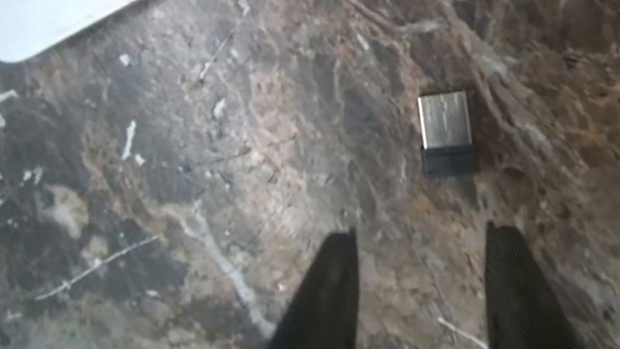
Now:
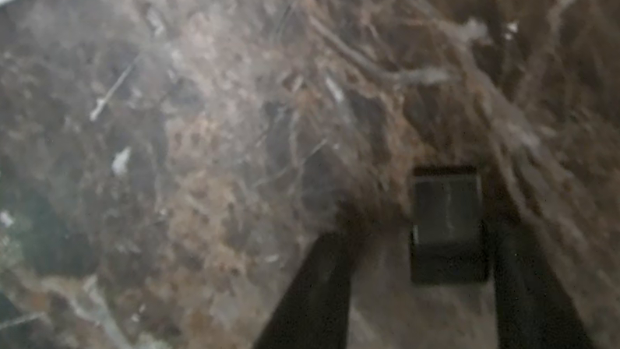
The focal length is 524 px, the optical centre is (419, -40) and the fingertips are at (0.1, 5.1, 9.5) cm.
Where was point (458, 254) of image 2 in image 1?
[455, 151]
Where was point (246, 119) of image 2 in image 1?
[304, 69]
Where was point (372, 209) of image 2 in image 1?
[394, 130]
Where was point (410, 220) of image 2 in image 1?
[421, 135]
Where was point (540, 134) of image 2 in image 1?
[506, 62]
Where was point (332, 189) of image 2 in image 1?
[365, 117]
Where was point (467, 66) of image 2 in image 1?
[451, 17]
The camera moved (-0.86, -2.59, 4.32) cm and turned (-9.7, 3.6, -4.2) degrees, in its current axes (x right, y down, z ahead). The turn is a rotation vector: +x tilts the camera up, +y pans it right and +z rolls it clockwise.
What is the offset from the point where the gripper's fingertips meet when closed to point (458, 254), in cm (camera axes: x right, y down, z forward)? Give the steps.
Match in image 1: (455, 151)
Lens distortion: small
Without the rotation = (455, 151) rotated by (9.7, -3.6, 4.2) degrees = (411, 56)
Parallax in y = 56 - 254 = -198 px
Pixels from centre = 56 - (-40) = 96 px
Depth = (focal length * move down - pixels from centre * move ahead) / parallax = (524 * (-2.59) - 96 * 4.32) / (-198) = (-1357.16 - 414.72) / (-198) = -1771.88 / (-198) = 8.9 cm
Right of the camera ≈ 0.7 cm
Down from the camera ≈ 4.7 cm
From the fingertips = (right, down, depth) - fingertips = (0.7, 4.7, 8.9) - (0.1, 5.1, 9.5) = (0.6, -0.4, -0.6) cm
Would closing now pinch that exact spot? yes
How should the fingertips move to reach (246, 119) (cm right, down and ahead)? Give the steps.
Match in image 1: (304, 69)
Lens distortion: small
Without the rotation = (304, 69) rotated by (9.7, -3.6, 4.2) degrees = (267, -30)
Parallax in y = -30 - 119 = -149 px
Pixels from centre = -30 - (-40) = 10 px
Depth = (focal length * move down - pixels from centre * move ahead) / parallax = (524 * (-2.59) - 10 * 4.32) / (-149) = (-1357.16 - 43.2) / (-149) = -1400.36 / (-149) = 9.4 cm
Right of the camera ≈ -3.1 cm
Down from the camera ≈ 2.7 cm
From the fingertips = (right, down, depth) - fingertips = (-3.1, 2.7, 9.4) - (0.1, 5.1, 9.5) = (-3.2, -2.4, -0.1) cm
Would closing now pinch that exact spot? no
